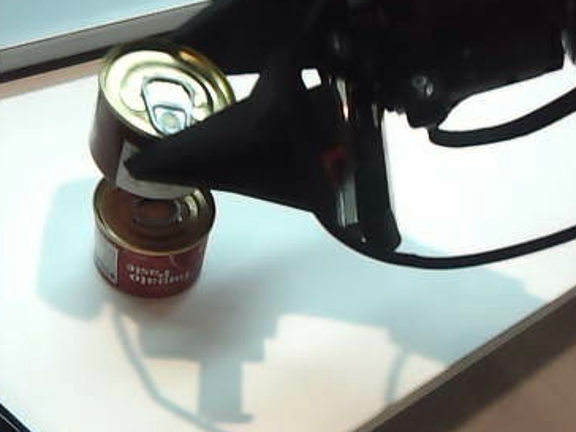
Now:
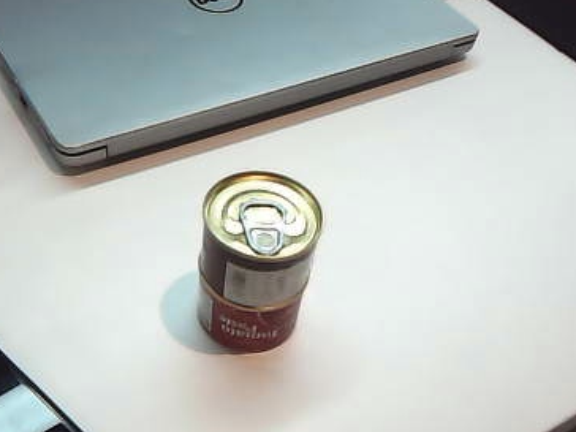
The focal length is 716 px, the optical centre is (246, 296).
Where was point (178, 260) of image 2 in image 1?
[76, 189]
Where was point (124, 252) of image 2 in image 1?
[15, 180]
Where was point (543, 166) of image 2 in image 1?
hidden
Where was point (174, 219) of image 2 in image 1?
[72, 145]
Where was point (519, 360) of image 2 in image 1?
[430, 293]
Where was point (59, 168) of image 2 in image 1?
out of view
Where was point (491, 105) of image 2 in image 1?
hidden
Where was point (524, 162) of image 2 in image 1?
hidden
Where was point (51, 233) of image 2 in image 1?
out of view
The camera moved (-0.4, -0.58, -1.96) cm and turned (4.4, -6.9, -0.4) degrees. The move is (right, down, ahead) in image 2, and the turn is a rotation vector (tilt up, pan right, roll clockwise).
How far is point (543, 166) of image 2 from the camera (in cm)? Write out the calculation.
Same point in image 1: hidden, so can't triangulate
Depth by eye ≈ 46.9 cm
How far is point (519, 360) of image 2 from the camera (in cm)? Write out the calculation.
Same point in image 1: (430, 293)
Lens distortion: small
Without the rotation = (430, 293) rotated by (-4.4, 6.9, 0.4) degrees = (526, 351)
Shift in y = 351 − 360 = -9 px, too small to triangulate
Depth by eye ≈ 36.9 cm
